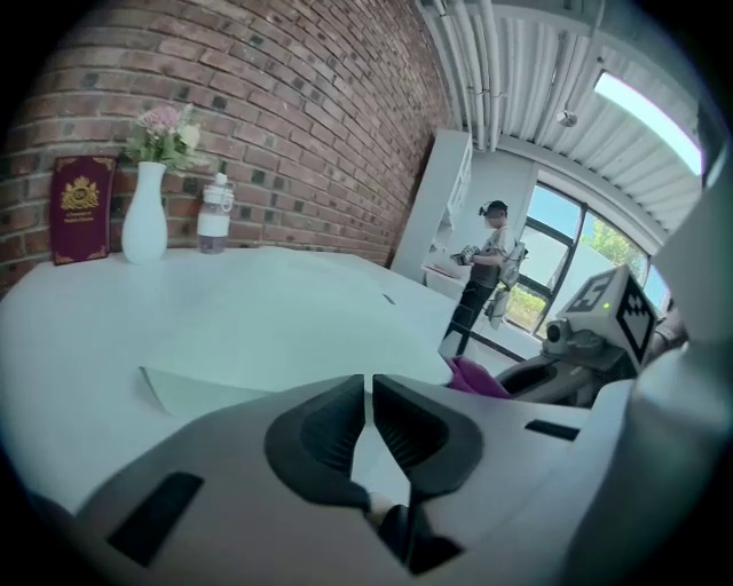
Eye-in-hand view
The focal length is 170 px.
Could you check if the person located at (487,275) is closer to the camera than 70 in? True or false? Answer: True.
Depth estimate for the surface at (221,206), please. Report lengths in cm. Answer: Its depth is about 32.6 cm.
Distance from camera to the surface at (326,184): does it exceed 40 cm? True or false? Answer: True.
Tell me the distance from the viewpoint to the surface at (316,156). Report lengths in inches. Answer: Around 21.4 in.
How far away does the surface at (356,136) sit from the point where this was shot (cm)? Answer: About 62.4 cm.
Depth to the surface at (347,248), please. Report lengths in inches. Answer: It's about 38.0 in away.
